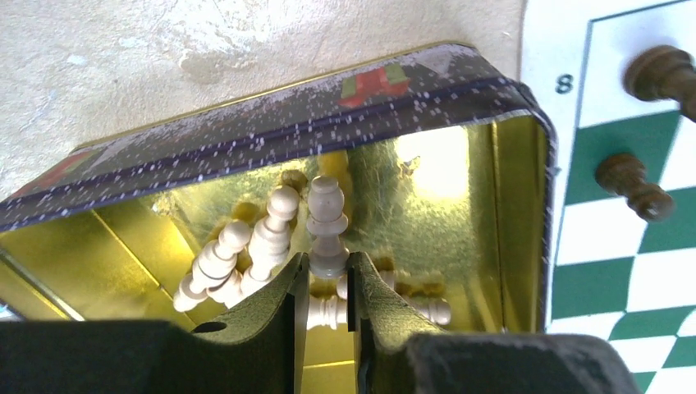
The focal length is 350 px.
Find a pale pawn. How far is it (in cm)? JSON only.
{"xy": [327, 221], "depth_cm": 12.7}
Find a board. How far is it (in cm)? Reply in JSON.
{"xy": [622, 290], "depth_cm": 17.8}
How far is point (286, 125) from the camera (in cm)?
9.0
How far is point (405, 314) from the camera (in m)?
0.084
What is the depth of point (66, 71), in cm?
12.4
